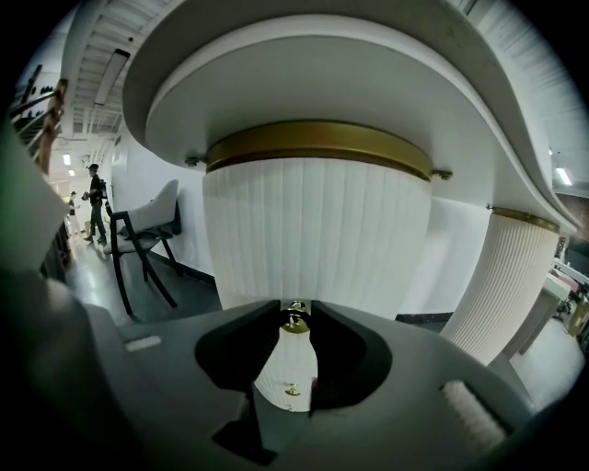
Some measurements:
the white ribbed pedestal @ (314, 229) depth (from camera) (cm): 9.2
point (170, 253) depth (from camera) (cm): 90.5
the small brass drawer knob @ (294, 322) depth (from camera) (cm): 9.7
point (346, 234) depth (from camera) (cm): 9.1
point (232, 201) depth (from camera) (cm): 9.6
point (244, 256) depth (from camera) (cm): 10.2
